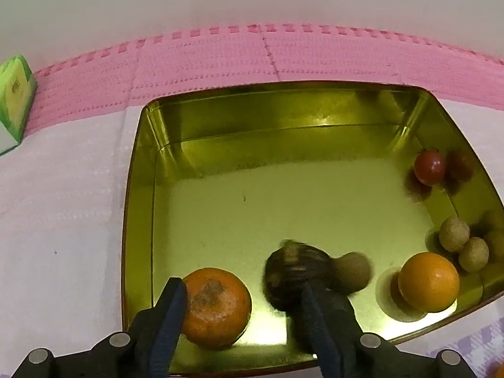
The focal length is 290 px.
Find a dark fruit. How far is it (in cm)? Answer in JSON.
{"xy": [297, 264], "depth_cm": 14.1}
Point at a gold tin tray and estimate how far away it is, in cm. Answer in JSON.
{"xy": [238, 171], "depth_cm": 21.0}
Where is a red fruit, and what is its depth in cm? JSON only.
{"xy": [429, 167], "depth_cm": 18.3}
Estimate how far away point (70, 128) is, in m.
0.246
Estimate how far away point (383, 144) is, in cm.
22.1
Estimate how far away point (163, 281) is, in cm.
17.0
